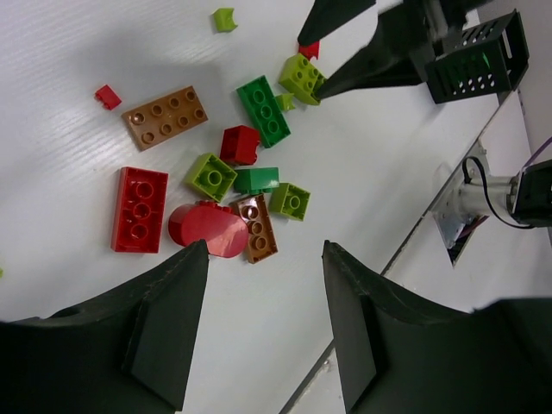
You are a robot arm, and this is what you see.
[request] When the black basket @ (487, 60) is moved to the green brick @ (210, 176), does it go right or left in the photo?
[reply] left
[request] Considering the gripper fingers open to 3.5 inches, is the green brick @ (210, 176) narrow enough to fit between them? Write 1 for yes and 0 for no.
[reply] 1
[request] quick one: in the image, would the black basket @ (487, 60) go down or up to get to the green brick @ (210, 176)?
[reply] down
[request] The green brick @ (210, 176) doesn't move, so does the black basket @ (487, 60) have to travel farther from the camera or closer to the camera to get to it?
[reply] closer
